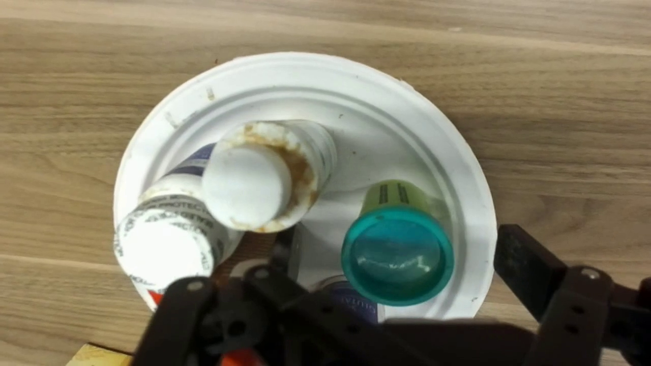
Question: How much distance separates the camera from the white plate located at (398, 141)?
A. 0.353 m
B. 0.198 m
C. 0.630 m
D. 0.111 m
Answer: B

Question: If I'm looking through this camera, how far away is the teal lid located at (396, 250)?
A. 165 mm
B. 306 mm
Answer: A

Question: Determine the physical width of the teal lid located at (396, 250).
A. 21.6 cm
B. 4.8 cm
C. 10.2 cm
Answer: B

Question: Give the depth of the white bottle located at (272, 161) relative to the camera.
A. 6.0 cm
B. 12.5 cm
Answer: B

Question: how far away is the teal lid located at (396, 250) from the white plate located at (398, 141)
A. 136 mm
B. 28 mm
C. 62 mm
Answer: C

